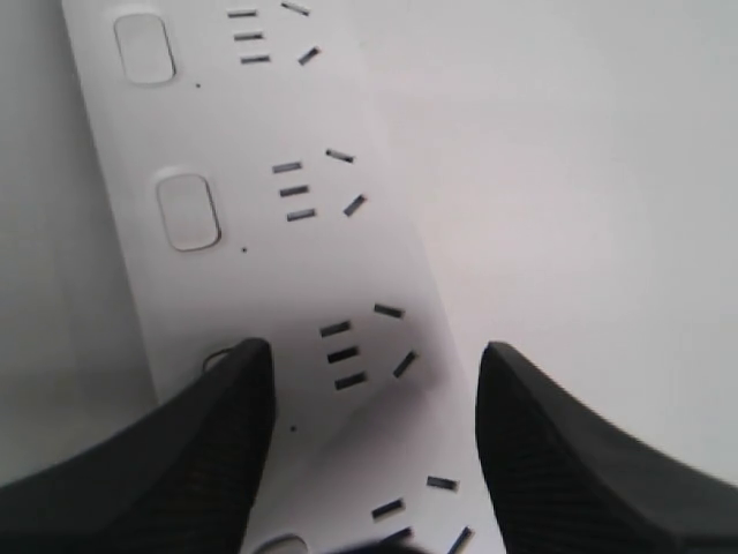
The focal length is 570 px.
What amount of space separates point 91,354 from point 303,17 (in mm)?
100

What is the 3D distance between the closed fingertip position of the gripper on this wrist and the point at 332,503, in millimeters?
21

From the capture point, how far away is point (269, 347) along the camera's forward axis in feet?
0.377

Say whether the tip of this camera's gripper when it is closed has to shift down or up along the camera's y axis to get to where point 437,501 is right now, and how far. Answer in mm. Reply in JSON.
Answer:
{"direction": "down", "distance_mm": 21}

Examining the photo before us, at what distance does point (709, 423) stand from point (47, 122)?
0.223m

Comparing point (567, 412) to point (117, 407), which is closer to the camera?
point (567, 412)

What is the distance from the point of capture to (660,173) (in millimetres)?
208

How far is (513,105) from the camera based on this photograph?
19.5cm

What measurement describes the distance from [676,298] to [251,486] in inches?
6.36

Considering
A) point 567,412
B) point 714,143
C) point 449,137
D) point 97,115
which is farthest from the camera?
point 714,143

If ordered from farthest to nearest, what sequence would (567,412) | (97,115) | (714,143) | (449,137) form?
(714,143) > (449,137) > (97,115) > (567,412)

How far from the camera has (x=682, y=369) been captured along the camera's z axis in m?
0.195

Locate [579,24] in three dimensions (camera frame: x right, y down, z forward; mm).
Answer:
(77, -83, 209)

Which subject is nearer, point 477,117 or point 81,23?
point 81,23

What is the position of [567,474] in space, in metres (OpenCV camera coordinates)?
(0.025, 0.028, 0.073)

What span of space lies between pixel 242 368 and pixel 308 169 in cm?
5.5

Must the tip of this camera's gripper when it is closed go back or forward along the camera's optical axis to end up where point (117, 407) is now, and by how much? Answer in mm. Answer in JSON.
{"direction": "forward", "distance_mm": 22}

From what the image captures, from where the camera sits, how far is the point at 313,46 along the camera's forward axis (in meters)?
0.145

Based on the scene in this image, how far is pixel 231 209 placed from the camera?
12.9 centimetres

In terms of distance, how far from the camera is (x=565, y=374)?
0.182 metres

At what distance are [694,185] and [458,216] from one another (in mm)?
97

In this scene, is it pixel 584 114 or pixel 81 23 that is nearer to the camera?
pixel 81 23

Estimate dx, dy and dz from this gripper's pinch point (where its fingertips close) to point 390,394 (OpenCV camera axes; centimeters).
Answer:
(0.3, -0.2, 0.9)

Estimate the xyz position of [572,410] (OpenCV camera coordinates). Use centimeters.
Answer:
(3.2, 2.4, 8.9)

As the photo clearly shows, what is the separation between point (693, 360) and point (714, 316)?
1.9 cm

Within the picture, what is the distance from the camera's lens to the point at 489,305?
0.179 m

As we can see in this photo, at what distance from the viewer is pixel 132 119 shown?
0.128 metres
